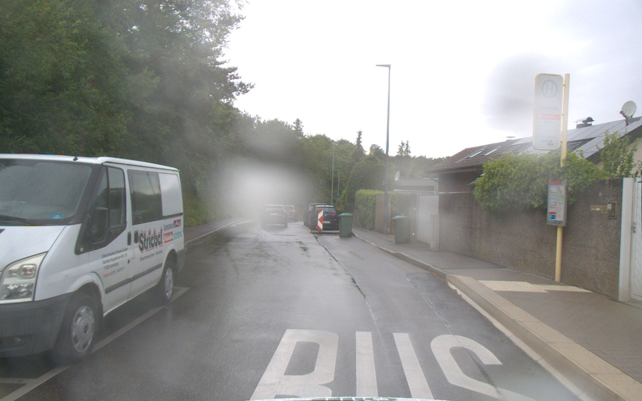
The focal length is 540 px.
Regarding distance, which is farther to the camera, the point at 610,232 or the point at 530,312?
the point at 610,232

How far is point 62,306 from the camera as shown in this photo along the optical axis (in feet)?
15.4

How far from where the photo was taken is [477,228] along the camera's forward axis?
14681 millimetres

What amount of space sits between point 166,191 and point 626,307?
6652 millimetres

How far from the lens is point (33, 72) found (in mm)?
8240

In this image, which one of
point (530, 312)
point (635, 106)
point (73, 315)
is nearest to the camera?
point (73, 315)

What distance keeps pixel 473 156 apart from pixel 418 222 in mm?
18342

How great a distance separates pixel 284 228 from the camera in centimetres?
2783

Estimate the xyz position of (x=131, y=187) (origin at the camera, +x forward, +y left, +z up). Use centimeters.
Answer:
(626, 226, 11)

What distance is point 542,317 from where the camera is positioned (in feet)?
21.6

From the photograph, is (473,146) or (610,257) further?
(473,146)

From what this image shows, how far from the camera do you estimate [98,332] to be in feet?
17.3

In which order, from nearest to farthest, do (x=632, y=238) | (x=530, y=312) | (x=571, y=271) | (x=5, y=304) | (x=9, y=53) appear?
(x=5, y=304) < (x=530, y=312) < (x=632, y=238) < (x=9, y=53) < (x=571, y=271)

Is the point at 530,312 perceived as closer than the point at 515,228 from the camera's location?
Yes

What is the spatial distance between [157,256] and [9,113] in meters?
4.33

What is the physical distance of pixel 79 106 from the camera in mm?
10858

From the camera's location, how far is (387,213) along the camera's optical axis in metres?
26.4

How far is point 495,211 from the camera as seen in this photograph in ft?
42.3

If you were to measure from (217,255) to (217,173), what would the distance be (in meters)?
29.9

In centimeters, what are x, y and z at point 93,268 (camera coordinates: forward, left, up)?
(521, 225, -66)

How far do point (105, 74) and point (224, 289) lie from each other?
16.9ft

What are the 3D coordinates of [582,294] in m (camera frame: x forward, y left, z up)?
(8.49, -4.02, -1.46)

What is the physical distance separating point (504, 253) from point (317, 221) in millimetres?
15578
